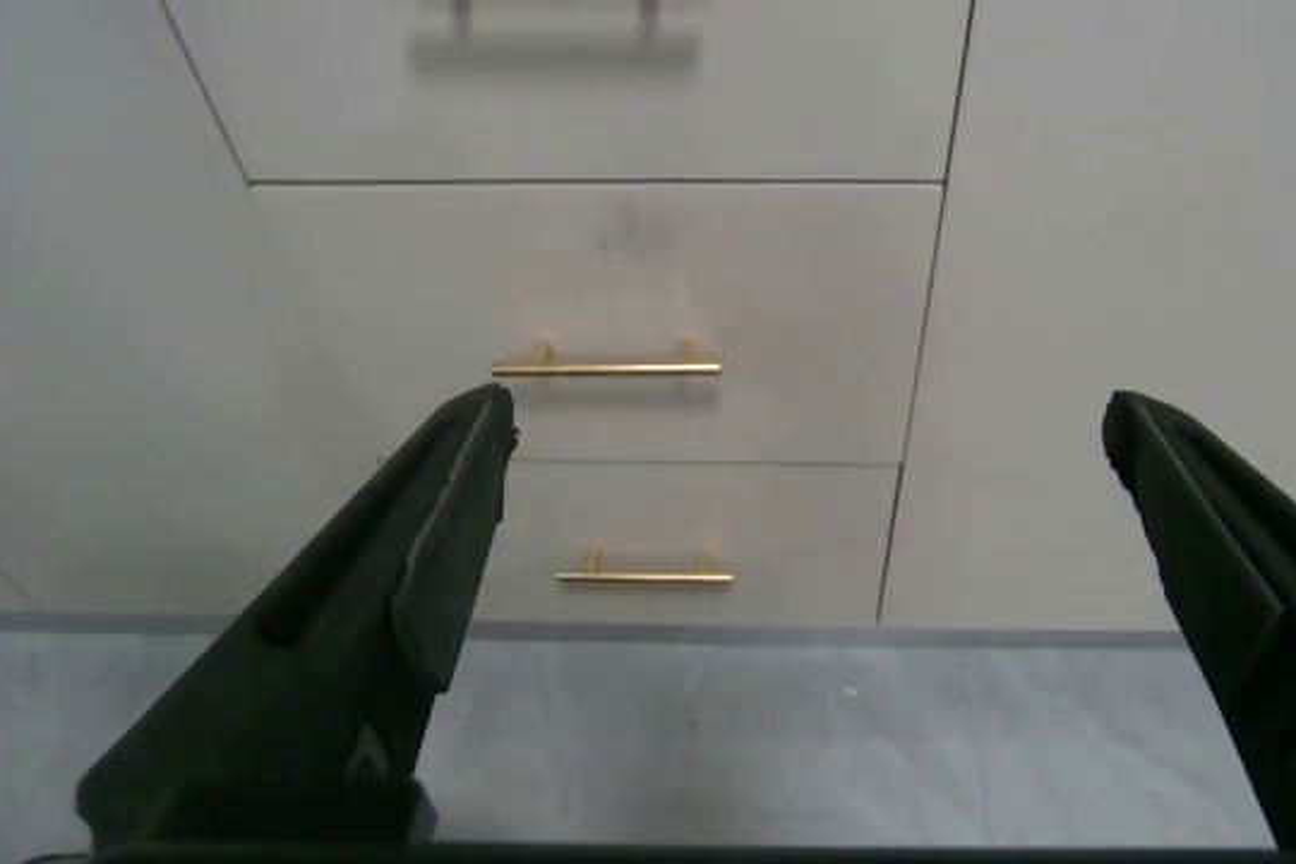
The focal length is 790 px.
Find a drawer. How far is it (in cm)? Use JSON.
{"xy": [778, 87], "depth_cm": 40.6}
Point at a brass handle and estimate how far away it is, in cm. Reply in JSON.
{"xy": [620, 577], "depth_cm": 69.7}
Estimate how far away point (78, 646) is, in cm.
79.4
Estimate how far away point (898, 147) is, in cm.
42.8
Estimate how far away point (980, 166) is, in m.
0.435
